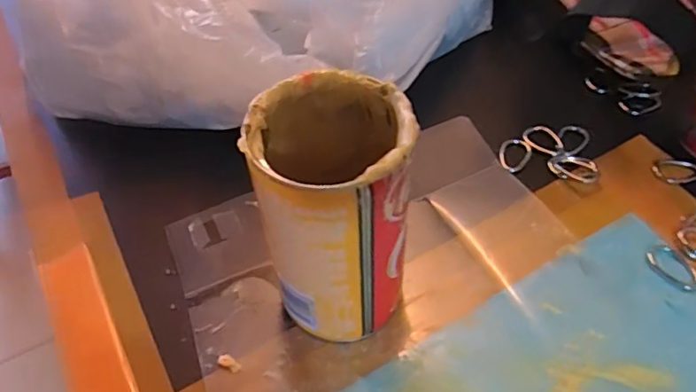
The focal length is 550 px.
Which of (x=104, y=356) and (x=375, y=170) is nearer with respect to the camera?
(x=375, y=170)

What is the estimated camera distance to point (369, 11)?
0.328m

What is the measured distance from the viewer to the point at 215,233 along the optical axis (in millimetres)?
307

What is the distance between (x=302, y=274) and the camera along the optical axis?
0.225m

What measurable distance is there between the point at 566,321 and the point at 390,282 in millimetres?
96

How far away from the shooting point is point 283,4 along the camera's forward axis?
1.146 ft

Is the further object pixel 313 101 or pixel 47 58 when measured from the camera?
pixel 47 58

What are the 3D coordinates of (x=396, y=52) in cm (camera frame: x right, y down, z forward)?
(2.9, -8.5, 32.4)

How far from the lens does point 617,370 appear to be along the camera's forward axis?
0.257 m

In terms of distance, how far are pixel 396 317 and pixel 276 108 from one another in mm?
126

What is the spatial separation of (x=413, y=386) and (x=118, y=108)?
0.250m

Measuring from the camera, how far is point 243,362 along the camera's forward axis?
0.266 meters

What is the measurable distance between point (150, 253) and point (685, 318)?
39.7 centimetres

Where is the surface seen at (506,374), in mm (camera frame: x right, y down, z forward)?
(75, 84, 258)

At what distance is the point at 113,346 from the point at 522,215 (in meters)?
0.239

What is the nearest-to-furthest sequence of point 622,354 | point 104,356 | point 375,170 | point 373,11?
point 375,170 → point 622,354 → point 104,356 → point 373,11

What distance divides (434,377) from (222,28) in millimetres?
213

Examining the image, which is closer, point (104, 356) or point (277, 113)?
point (277, 113)

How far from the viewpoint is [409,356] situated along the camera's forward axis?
265mm

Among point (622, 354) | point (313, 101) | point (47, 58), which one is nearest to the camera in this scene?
point (313, 101)

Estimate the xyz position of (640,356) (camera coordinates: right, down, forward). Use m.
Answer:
(0.139, 0.076, 0.260)

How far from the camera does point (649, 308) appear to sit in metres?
0.277

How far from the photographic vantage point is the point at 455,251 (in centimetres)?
30.2
